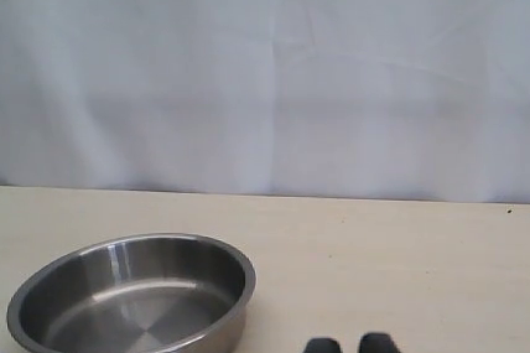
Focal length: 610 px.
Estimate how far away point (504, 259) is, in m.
0.598
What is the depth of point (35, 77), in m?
0.709
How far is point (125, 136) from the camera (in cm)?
73.4
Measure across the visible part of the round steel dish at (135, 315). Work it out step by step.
Physical size ≈ 16.7 cm
Opposite edges: (8, 314), (244, 314)
Apparent size = 244 - 8 = 236 px
